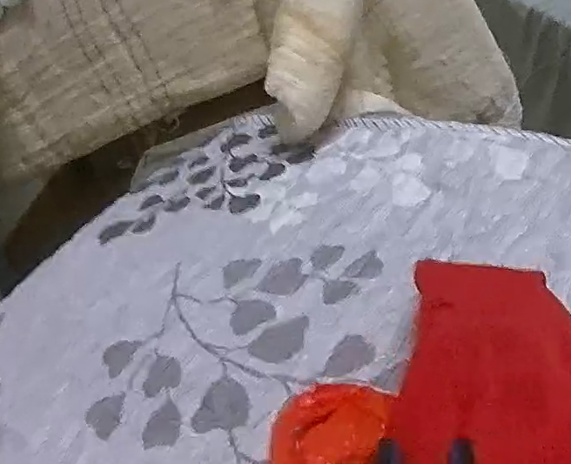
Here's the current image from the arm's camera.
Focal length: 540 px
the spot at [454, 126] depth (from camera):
325 millimetres.
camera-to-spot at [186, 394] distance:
218 millimetres.
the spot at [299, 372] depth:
207 millimetres.
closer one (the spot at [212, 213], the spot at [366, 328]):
The spot at [366, 328].
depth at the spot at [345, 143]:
362 millimetres.
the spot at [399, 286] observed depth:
228 millimetres.
